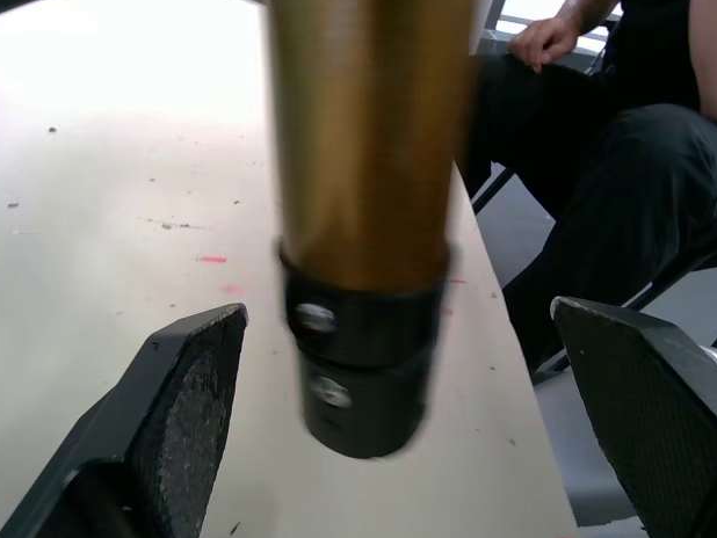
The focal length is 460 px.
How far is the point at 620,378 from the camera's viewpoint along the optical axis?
0.259ft

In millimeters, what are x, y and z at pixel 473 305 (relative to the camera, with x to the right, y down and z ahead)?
(51, 16, 203)

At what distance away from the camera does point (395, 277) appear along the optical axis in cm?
7.0

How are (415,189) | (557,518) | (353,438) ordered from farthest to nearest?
1. (557,518)
2. (353,438)
3. (415,189)

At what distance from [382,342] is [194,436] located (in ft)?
0.110

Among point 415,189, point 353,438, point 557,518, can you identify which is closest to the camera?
point 415,189

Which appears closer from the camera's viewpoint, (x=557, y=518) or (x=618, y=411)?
(x=618, y=411)

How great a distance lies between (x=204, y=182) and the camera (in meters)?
0.227

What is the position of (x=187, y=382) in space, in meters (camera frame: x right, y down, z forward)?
(-0.026, 0.017, 0.070)

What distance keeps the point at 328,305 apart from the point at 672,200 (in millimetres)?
653

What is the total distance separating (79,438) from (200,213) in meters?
0.164

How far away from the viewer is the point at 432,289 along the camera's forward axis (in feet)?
0.250

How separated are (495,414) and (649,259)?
1.810ft

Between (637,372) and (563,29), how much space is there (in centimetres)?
95.4

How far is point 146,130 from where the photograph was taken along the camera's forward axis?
0.821ft

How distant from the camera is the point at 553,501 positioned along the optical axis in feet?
0.465

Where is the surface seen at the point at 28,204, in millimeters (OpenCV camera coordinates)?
(-142, -28, 195)

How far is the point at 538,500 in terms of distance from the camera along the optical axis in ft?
0.462

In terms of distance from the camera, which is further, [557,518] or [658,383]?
[557,518]

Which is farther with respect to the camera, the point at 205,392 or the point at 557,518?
the point at 557,518

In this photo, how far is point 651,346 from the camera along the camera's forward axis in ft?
0.233

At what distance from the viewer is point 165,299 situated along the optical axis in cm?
17.2
